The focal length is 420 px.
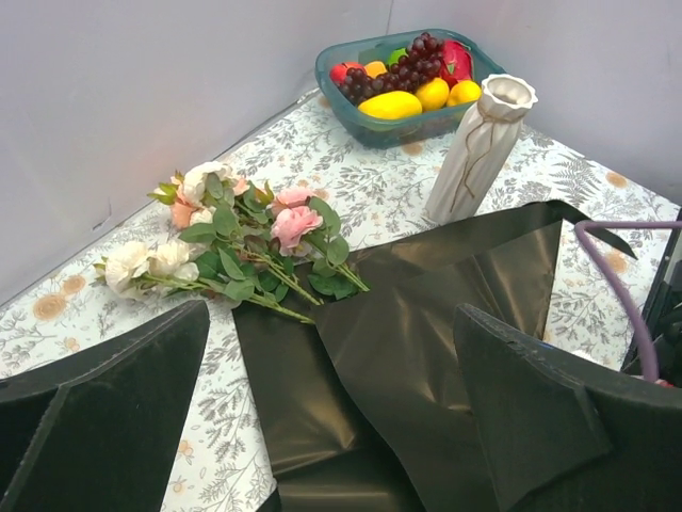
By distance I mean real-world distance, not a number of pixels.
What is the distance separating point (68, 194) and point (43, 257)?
0.10 m

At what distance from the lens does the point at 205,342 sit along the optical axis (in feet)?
0.49

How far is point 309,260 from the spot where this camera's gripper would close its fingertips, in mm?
484

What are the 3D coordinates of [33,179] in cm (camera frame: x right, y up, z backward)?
(-36.9, 9.9, -51.0)

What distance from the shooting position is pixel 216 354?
1.784 ft

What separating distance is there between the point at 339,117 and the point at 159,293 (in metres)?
0.47

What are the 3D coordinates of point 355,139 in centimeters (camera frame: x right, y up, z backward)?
(4.4, 23.1, -80.0)

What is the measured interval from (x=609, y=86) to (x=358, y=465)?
2.657ft

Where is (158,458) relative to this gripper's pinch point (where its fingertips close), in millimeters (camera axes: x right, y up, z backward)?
(-45, -34, 40)

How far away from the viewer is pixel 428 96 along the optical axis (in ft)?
2.67

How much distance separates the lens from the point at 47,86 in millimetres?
465

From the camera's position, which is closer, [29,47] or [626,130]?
[29,47]

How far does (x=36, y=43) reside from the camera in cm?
43.3

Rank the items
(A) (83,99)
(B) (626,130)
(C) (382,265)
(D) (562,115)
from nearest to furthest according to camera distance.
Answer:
(A) (83,99)
(C) (382,265)
(B) (626,130)
(D) (562,115)

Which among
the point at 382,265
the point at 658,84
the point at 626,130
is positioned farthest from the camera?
the point at 626,130

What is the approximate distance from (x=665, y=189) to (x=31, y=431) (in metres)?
1.06

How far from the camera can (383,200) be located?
722mm

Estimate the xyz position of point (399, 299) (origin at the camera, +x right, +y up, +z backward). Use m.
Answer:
(0.097, -0.057, -0.611)

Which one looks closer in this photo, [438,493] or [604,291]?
[438,493]

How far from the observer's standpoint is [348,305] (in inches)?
23.35

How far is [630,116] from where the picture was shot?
79.2 centimetres

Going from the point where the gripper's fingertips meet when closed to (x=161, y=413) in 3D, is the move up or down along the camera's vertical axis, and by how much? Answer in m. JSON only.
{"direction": "down", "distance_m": 0.023}

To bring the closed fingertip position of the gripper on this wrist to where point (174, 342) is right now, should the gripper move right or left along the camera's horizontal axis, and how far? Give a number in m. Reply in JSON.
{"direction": "left", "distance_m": 0.044}

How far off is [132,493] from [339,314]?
488mm

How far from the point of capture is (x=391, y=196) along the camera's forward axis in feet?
2.39

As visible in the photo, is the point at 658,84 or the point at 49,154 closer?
the point at 49,154

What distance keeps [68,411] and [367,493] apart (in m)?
0.47
